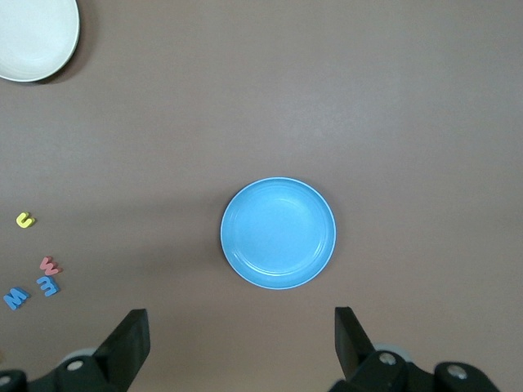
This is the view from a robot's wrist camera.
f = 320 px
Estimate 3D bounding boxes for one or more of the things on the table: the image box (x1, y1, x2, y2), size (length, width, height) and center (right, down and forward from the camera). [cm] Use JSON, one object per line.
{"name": "blue plate", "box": [221, 177, 336, 289], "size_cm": [19.3, 19.2, 1.9], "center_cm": [2.9, 6.6, 55.7]}

